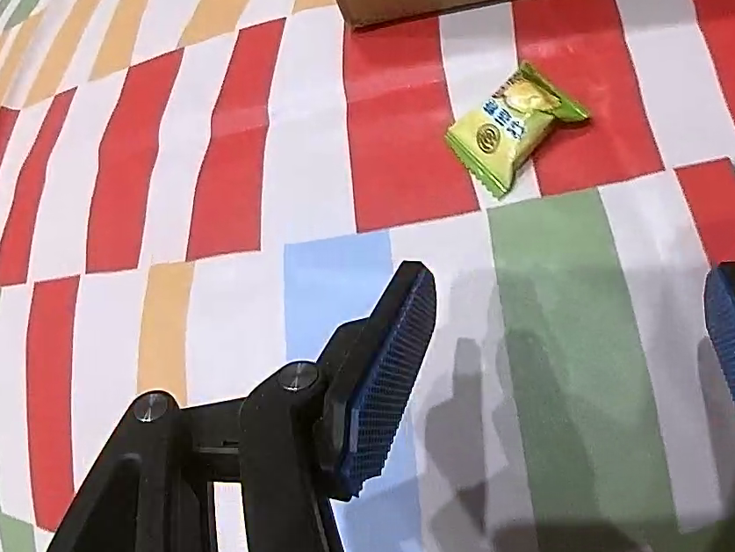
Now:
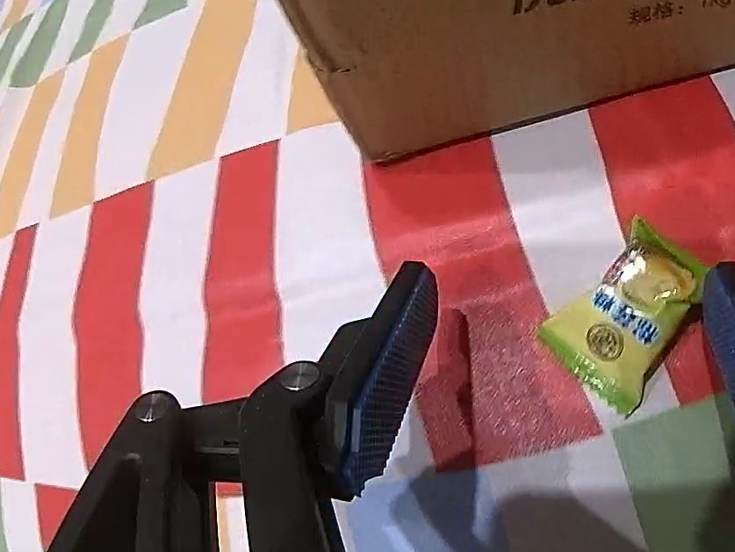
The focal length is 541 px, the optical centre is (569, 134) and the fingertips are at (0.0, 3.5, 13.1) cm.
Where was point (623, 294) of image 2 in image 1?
[504, 103]
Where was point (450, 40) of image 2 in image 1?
out of view
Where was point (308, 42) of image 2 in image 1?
out of view
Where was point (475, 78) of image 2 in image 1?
out of view
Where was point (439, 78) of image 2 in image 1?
out of view
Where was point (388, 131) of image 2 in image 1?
[365, 3]
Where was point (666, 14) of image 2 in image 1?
out of view
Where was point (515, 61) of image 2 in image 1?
out of view
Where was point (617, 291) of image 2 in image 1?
[500, 101]
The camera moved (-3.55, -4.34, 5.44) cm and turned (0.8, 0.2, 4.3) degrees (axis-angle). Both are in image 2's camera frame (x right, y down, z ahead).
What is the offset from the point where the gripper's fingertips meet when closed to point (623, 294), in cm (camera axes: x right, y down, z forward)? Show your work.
In image 1: (504, 103)
Lens distortion: small
Corrected for the turn = (504, 103) rotated by (-0.8, -0.2, -4.3) degrees = (500, 116)
Shift in y = 116 - 294 = -178 px
Pixels from centre = 116 - 134 = -18 px
Depth = (focal length × move down - pixels from centre × move ahead) / shift = (541 × (-4.34) - (-18) × 5.44) / (-178) = (-2347.94 - (-97.92)) / (-178) = -2250.02 / (-178) = 12.6 cm
Right of the camera = (x - centre x) × depth / focal length = (623 - 569) × 12.6 / 541 = 1.3 cm
Down from the camera = (y - centre y) × depth / focal length = (294 - 134) × 12.6 / 541 = 3.7 cm
Offset = (right, down, depth) - fingertips = (1.3, 3.7, 12.6) - (0.0, 3.5, 13.1) = (1.3, 0.2, -0.5) cm
Between the fingers? yes
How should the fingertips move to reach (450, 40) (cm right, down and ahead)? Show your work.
In image 1: out of view, so can't triangulate
Estimated depth ≈ 12.9 cm
Right of the camera = (x - centre x) × depth / focal length = (450 - 569) × 12.9 / 541 = -2.8 cm
Down from the camera = (y - centre y) × depth / focal length = (40 - 134) × 12.9 / 541 = -2.2 cm
Offset = (right, down, depth) - fingertips = (-2.8, -2.2, 12.9) - (0.0, 3.5, 13.1) = (-2.8, -5.7, -0.2) cm
Between the fingers? no
